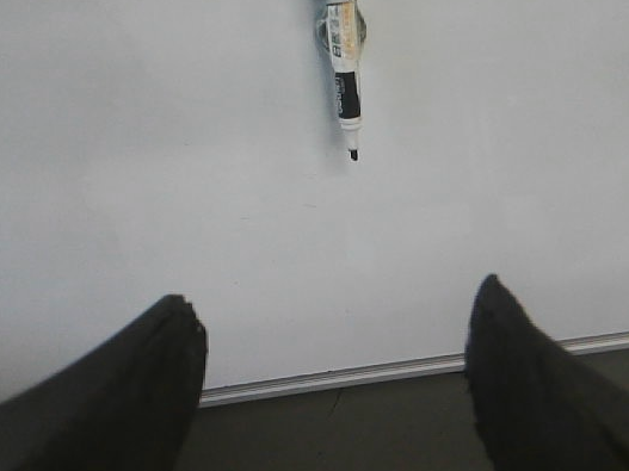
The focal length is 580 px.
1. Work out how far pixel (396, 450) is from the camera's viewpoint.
0.451 m
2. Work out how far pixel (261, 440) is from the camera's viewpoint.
0.462 m
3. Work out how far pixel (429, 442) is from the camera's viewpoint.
0.453 m
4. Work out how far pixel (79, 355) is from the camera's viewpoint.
0.466 m
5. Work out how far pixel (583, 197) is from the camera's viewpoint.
0.423 m
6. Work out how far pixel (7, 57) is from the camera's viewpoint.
0.346 m
